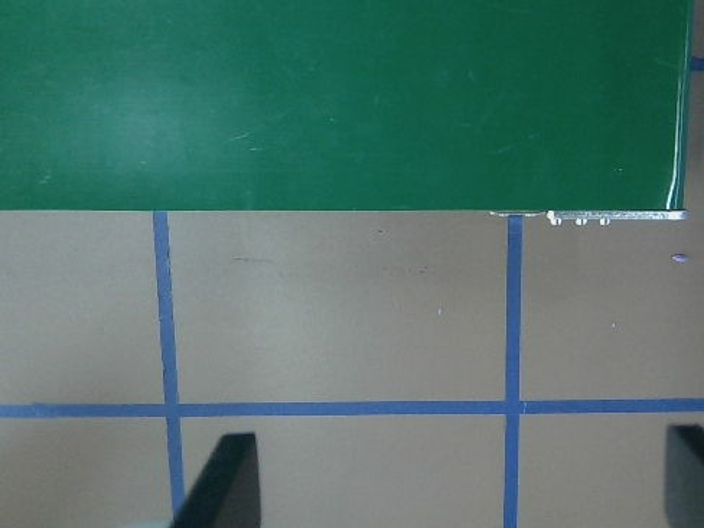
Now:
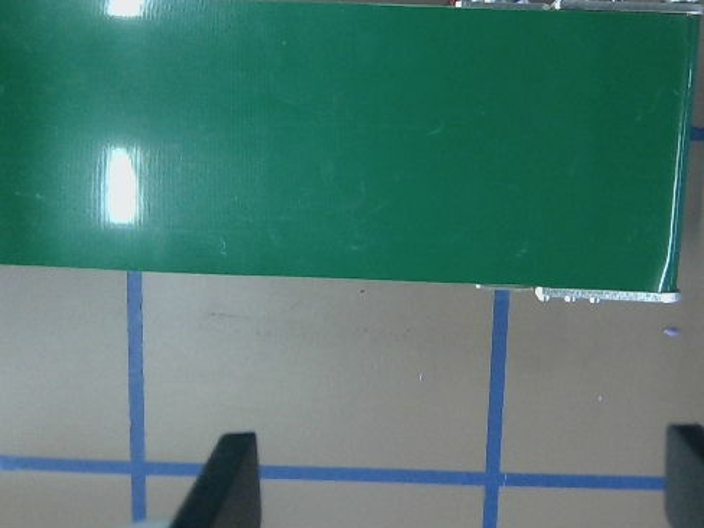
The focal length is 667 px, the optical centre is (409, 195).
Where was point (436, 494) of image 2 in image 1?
[458, 424]
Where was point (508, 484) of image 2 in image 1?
[528, 411]
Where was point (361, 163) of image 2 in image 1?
[375, 98]
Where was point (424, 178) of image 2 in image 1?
[437, 110]
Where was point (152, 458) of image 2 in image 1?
[185, 400]
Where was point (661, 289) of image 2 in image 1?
[669, 207]
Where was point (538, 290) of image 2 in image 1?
[550, 214]
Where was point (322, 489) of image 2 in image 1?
[349, 424]
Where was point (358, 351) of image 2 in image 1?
[378, 289]
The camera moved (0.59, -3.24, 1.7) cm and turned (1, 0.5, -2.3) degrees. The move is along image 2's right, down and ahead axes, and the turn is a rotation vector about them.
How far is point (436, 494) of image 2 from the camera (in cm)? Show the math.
Same point in image 1: (458, 424)
Lens distortion: small
Without the rotation = (458, 424) rotated by (-1, -0.5, 2.3) degrees = (443, 439)
Shift in y = 439 - 494 = -55 px
Pixels from centre = 439 - 195 = 244 px
Depth = (focal length × move down - pixels from centre × move ahead) / shift = (667 × (-3.24) - 244 × 1.7) / (-55) = (-2161.08 - 414.8) / (-55) = -2575.88 / (-55) = 46.8 cm
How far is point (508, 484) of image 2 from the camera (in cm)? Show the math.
Same point in image 1: (528, 411)
Lens distortion: small
Without the rotation = (528, 411) rotated by (-1, -0.5, 2.3) degrees = (514, 428)
Shift in y = 428 - 484 = -56 px
Pixels from centre = 428 - 195 = 233 px
Depth = (focal length × move down - pixels from centre × move ahead) / shift = (667 × (-3.24) - 233 × 1.7) / (-56) = (-2161.08 - 396.1) / (-56) = -2557.18 / (-56) = 45.7 cm
